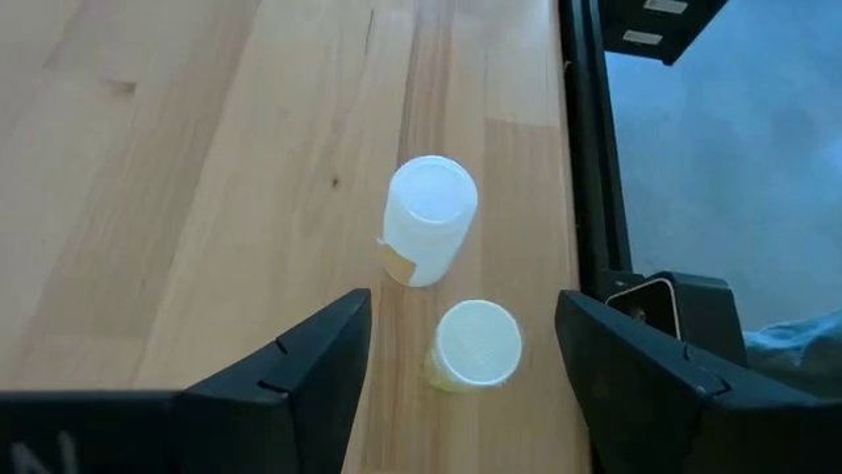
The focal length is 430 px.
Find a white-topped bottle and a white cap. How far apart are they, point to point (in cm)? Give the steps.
White-topped bottle: pixel (430, 203), depth ≈ 14.9 cm
White cap: pixel (478, 348), depth ≈ 13.0 cm
Gap across the image ≈ 4.8 cm
Depth gap = 14.9 − 13.0 = 1.9 cm
Straight-line distance = √(gap across the image² + depth gap²) = √(4.8² + 1.9²) = 5.2 cm
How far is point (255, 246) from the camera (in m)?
0.199
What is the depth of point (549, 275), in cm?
21.2
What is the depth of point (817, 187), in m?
1.323
